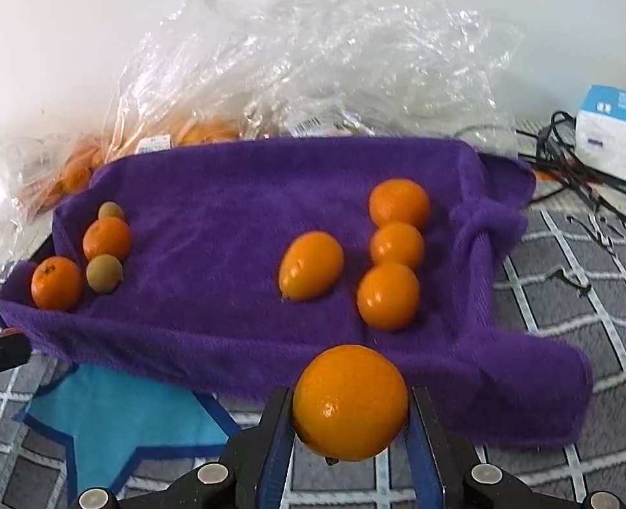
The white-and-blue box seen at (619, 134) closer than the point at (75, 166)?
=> yep
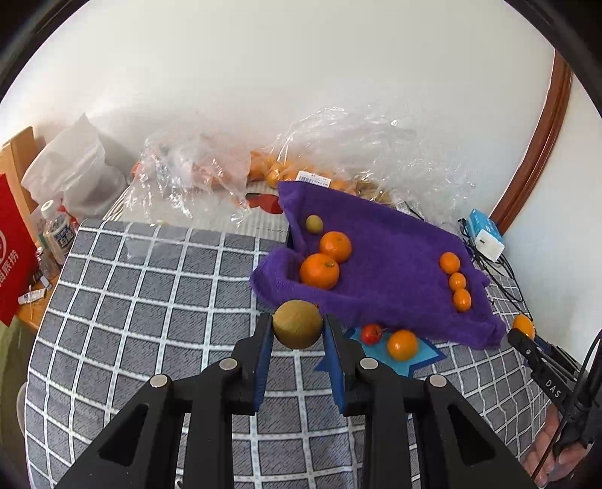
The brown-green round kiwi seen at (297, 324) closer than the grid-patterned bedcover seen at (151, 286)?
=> yep
